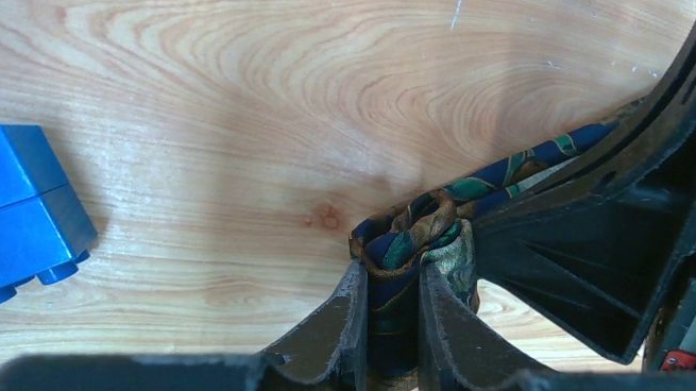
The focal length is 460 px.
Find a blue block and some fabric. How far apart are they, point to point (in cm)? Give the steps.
Blue block: at (18, 230), depth ≈ 11.8 cm
Fabric: at (416, 235), depth ≈ 14.2 cm
Difference in the image plane ≈ 10.4 cm
Depth difference = 14.2 - 11.8 = 2.4 cm
Total distance = √(difference in the image plane² + depth difference²) = √(10.4² + 2.4²) = 10.7 cm
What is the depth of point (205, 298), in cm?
17.0
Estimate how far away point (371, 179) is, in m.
0.19
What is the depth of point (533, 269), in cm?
16.8
